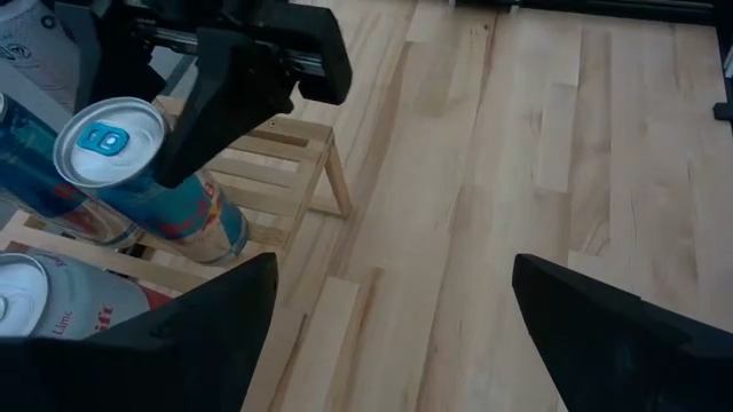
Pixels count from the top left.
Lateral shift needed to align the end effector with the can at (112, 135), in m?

left 0.135 metres

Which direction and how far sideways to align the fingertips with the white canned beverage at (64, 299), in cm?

left 15.0 centimetres

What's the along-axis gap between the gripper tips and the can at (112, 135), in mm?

approximately 83 millimetres

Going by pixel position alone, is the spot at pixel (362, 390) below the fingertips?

yes

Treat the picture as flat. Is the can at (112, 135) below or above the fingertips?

above

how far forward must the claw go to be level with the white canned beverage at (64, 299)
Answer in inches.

approximately 1.9 inches

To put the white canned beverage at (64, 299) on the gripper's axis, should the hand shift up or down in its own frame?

down

